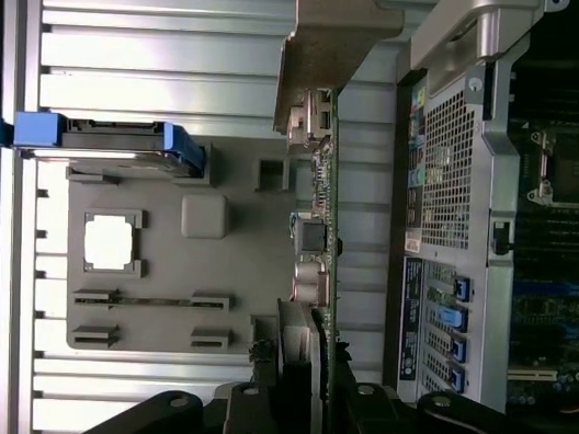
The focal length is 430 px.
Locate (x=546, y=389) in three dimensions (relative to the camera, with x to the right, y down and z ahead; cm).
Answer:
(24.7, 16.6, 41.3)

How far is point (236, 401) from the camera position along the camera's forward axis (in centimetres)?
10.1

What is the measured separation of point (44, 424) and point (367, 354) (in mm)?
332

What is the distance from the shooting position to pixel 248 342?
16.32 inches

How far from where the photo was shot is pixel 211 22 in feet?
1.383

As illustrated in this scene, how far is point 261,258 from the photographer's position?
1.373 ft

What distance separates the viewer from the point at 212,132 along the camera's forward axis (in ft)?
1.383

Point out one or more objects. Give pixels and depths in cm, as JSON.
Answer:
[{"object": "gpu", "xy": [322, 240], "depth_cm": 13.6}]

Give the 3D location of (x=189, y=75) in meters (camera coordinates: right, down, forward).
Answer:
(-0.098, -0.138, 0.421)

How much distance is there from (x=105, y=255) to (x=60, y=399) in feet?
0.522

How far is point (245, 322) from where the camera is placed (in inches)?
16.38

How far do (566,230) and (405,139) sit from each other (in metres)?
0.178

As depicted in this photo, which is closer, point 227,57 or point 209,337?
point 209,337

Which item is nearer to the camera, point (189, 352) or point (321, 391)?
point (321, 391)

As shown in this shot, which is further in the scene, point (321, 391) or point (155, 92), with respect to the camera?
point (155, 92)

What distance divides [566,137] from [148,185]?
1.313 ft

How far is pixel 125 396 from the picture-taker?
16.42 inches

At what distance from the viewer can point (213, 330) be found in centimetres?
41.1
